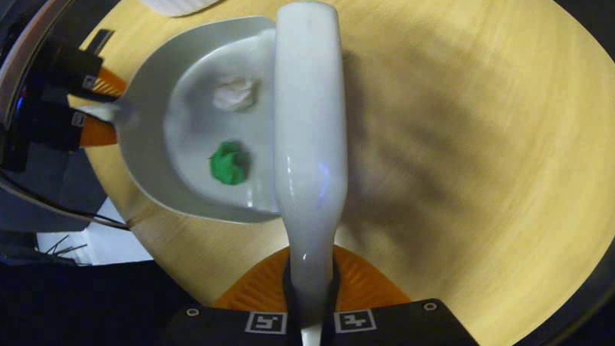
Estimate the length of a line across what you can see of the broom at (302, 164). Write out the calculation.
True size ≈ 3.1 cm
Opposite edges: (274, 165), (346, 163)
Size in pixels = √((346 - 274)² + (165 - 163)²) = 72 px
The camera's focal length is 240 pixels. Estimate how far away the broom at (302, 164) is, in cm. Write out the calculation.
Depth = focal length · true size / size in pixels = 240 · 3.1 / 72 = 10.3 cm
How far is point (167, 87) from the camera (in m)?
0.211
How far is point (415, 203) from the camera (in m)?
0.175
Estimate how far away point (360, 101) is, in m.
0.195
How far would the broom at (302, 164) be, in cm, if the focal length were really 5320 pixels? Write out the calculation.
Depth = focal length · true size / size in pixels = 5320 · 3.1 / 72 = 229.1 cm
